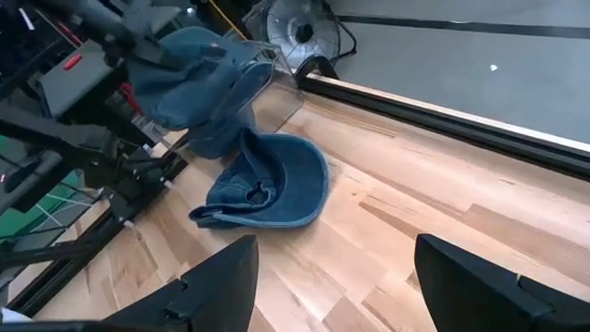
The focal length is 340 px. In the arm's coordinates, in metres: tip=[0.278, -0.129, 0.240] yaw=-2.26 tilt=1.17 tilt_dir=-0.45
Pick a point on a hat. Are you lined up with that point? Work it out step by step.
Hat: pixel (268, 193)
Going straight down, the gripper lands: below the picture
Error right in the picture ≈ -0.204 m
Error up in the picture ≈ 0.279 m
Picture right, in the arm's axes = (cos(yaw), sin(yaw)) = (cos(-2.26), sin(-2.26)) = (-0.636, -0.772)
Picture up, in the arm's axes = (-sin(yaw), cos(yaw)) = (0.772, -0.636)
Move = error right * picture right + error up * picture up = -0.204 * (-0.636, -0.772) + 0.279 * (0.772, -0.636) = (0.345, -0.020) m
Goal = tip + move = (0.278, -0.129) + (0.345, -0.020) = (0.623, -0.149) m
Distance to move = sqrt(0.345^2 + (-0.020)^2) = 0.346 m
Lined up (within 0.02 m)? 0.346 >= 0.02, so no
